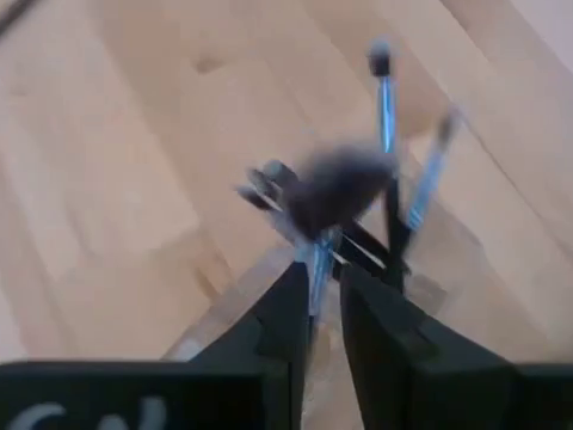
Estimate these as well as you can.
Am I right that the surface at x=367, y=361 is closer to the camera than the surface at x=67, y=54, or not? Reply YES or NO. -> YES
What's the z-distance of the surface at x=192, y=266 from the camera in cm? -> 23.1 centimeters
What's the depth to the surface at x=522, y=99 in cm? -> 26.3 centimeters
